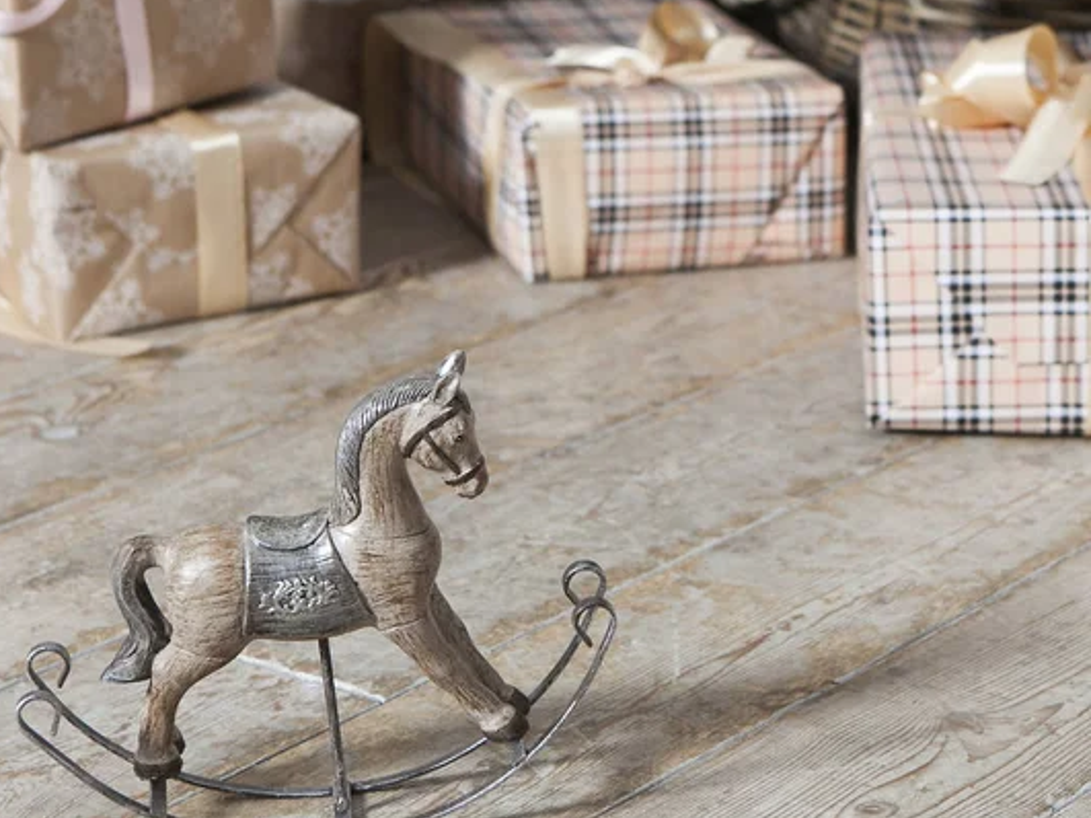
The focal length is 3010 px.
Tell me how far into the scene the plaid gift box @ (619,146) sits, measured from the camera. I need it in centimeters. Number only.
147.8
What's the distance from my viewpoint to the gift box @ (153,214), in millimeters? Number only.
1428
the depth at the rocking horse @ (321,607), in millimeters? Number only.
1067
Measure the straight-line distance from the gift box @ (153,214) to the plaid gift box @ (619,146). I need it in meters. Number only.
0.232
